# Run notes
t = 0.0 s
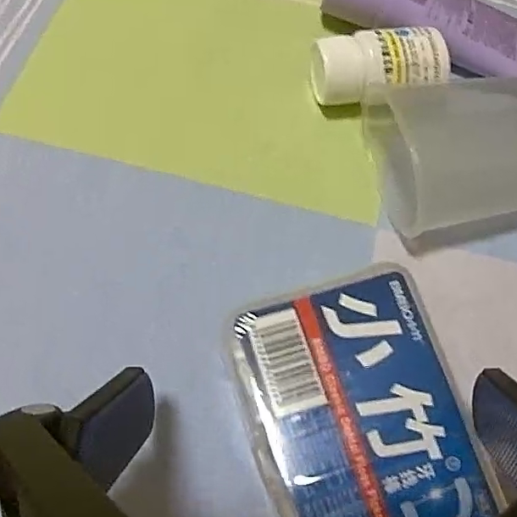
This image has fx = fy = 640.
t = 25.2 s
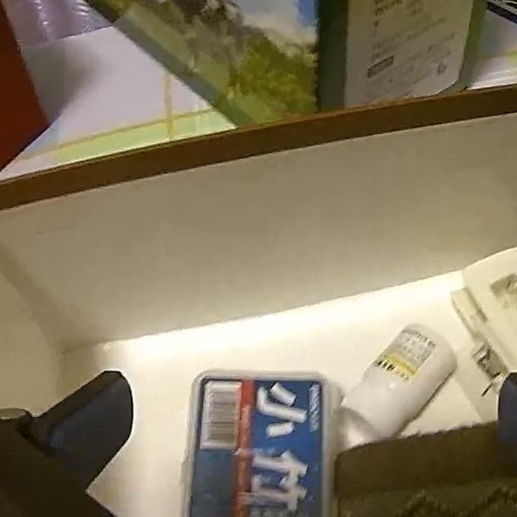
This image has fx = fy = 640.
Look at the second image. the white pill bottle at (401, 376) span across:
26 mm.
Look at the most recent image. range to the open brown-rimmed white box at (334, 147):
192 mm.
